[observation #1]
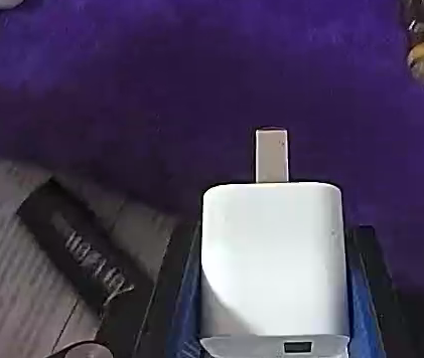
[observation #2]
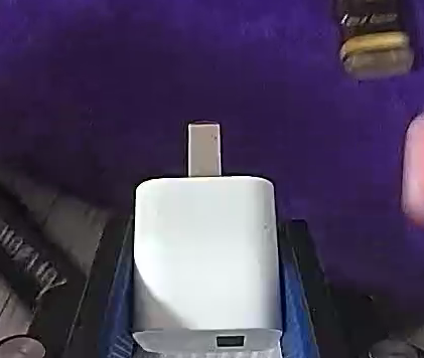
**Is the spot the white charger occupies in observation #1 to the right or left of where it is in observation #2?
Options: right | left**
right

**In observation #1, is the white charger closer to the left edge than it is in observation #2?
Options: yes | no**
no

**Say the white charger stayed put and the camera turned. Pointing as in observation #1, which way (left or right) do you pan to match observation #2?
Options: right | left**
right

